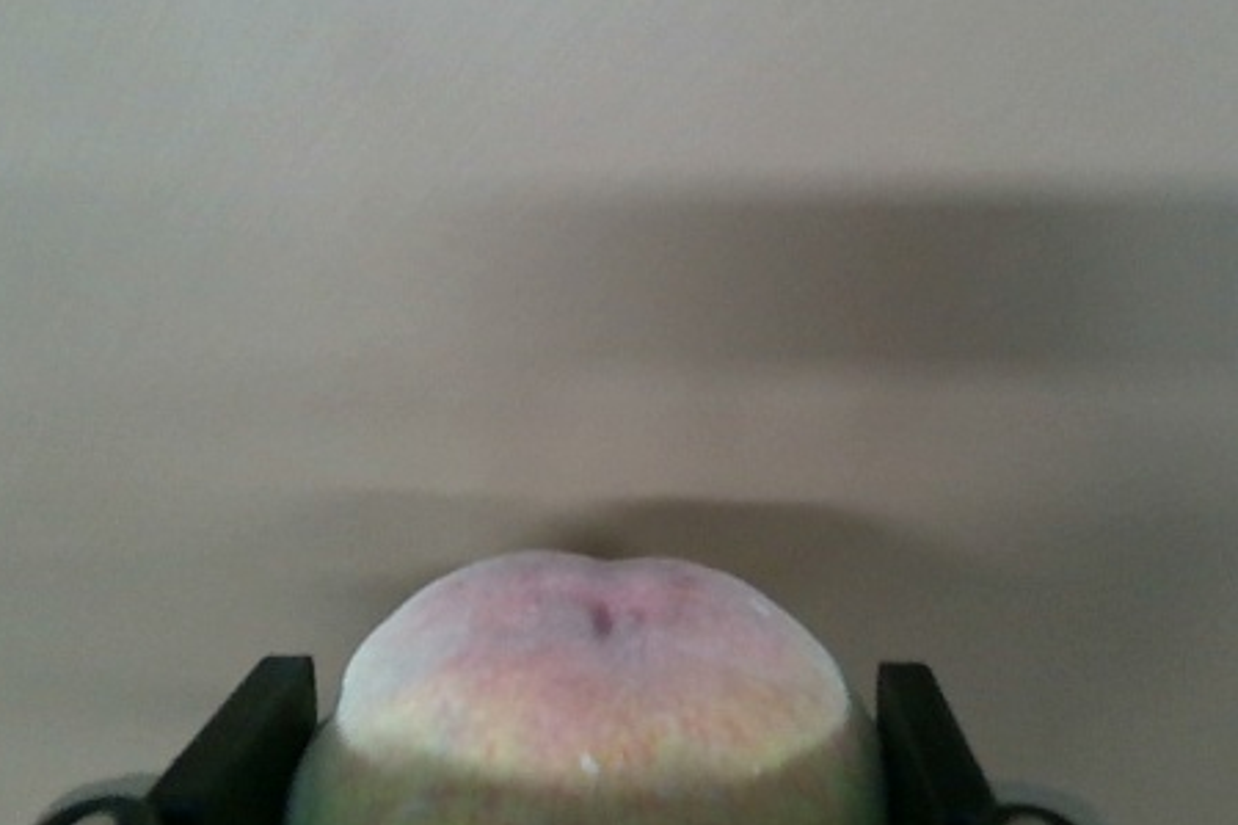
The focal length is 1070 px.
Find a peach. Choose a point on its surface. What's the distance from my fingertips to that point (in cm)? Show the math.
Where the fingertips would meet: pixel (604, 696), depth ≈ 16.4 cm
Peach: pixel (577, 760), depth ≈ 11.8 cm
Ahead = object depth - fingertip depth = 11.8 - 16.4 = -4.6 cm
Right of the fingertips ≈ 0.0 cm
Down from the fingertips ≈ -0.9 cm
Total distance = √(ahead² + right² + down²) = √((-4.6)² + 0.0² + (-0.9)²) = 4.7 cm
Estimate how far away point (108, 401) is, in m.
0.190
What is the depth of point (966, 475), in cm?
18.5
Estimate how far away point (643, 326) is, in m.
0.183
